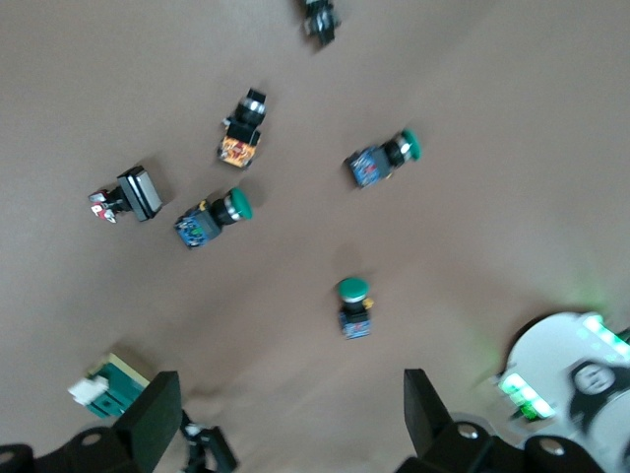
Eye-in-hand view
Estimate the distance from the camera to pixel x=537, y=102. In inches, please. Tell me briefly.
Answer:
The scene depth at pixel x=537, y=102 is 18.2 inches.
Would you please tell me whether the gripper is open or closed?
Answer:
It is open.
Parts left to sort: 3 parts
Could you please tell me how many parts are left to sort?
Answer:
3 parts
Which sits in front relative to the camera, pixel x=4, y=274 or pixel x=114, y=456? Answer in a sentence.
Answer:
Looking at pixel x=4, y=274 and pixel x=114, y=456, what sits nearer the lens is pixel x=114, y=456.
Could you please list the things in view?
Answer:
Several small switch-like parts, some with green round tops, a teal and white block, a round white device with green lights, and black gripper parts.
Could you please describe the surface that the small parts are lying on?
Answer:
Plain, smooth and greyish-brown.
